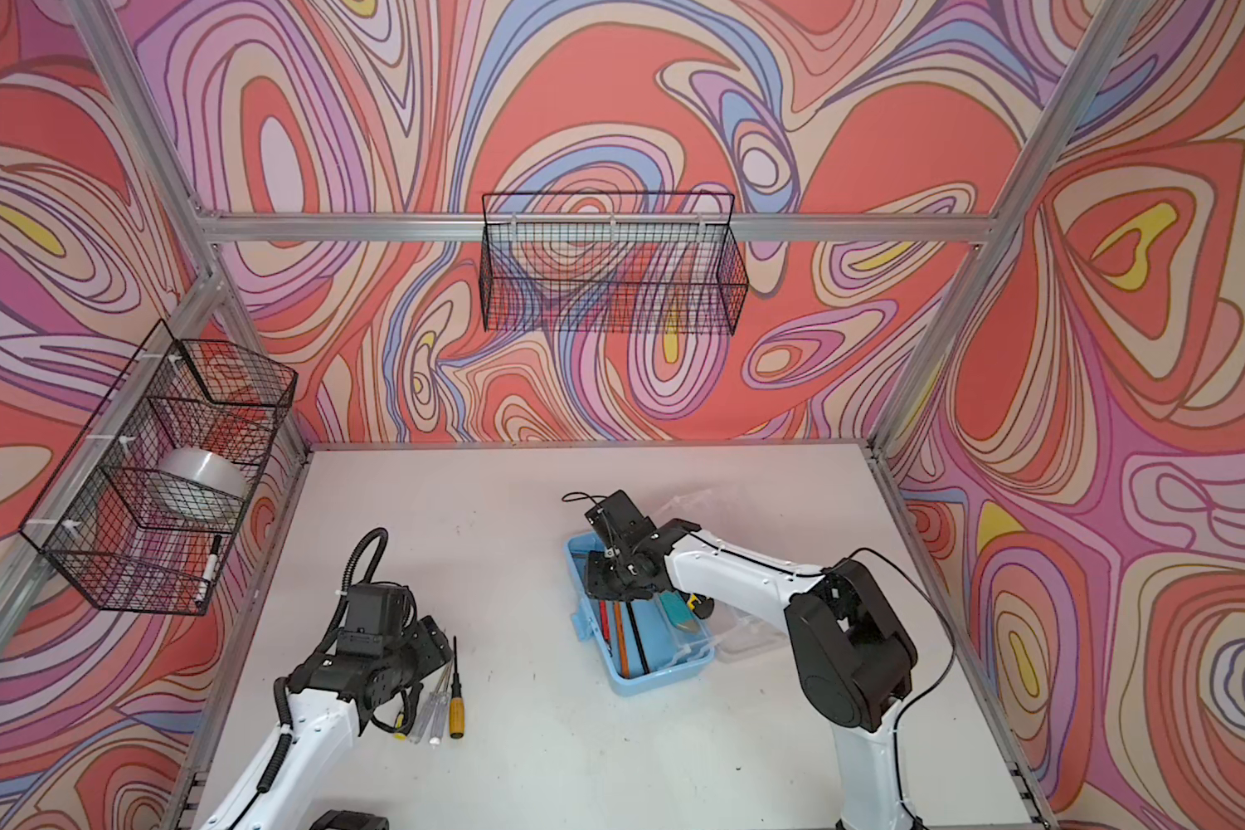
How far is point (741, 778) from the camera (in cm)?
83.2
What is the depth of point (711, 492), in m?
1.004
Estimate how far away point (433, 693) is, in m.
0.899
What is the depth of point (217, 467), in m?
0.754
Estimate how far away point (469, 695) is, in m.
0.907
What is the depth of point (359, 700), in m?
0.578
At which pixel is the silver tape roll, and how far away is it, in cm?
(199, 485), 71.2 cm
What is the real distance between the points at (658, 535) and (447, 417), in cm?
64.8
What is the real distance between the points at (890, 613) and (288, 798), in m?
0.536
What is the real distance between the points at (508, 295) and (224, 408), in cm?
51.3
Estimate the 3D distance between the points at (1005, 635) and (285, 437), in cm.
130.6
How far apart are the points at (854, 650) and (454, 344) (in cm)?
84.5
